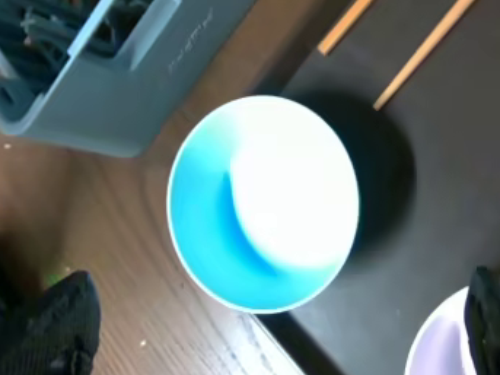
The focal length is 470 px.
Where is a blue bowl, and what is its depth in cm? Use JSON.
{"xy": [263, 190], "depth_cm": 30.9}
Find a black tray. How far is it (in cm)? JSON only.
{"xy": [486, 196], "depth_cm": 25.5}
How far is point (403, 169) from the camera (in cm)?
27.6
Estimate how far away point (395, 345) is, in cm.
26.6
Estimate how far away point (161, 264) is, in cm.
34.6
